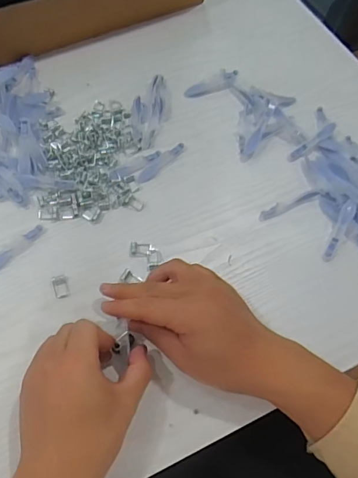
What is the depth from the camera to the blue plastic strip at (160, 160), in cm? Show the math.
Opposite edges: (137, 183), (183, 143)
Actual size across the line of sight: about 7.4 cm
Size in pixels = sqrt((183 - 137)^2 + (183 - 143)^2) = 61 px
Focal length: about 420 px
Depth = focal length * actual size / size in pixels = 420 * 7.4 / 61 = 51.0 cm
